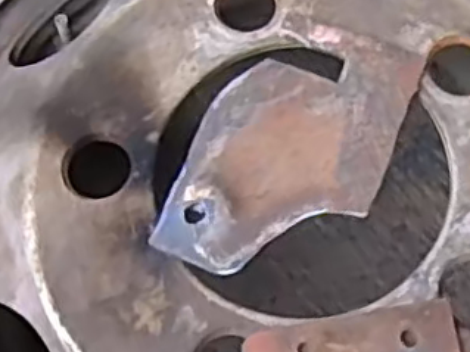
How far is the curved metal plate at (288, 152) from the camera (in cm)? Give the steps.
Edge pixels: (330, 27), (219, 276)
Real size ≈ 13.7 cm
Apparent size = √((330 − 219)² + (276 − 27)²) = 273 px
Focal length ≈ 830 px
Depth = focal length × real size ÷ apparent size = 830 × 13.7 ÷ 273 = 41.7 cm
